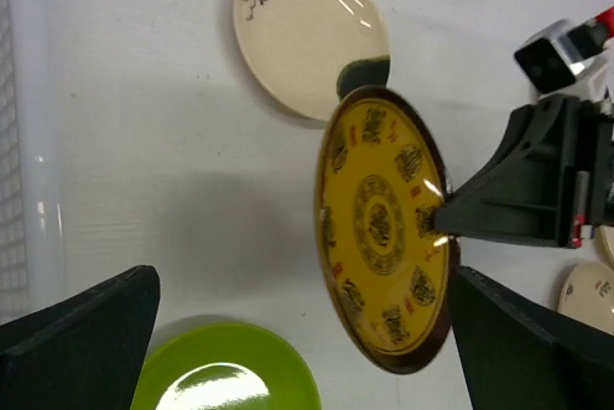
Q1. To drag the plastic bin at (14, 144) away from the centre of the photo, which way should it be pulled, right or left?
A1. left

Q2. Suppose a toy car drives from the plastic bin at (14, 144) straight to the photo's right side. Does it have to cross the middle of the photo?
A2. yes

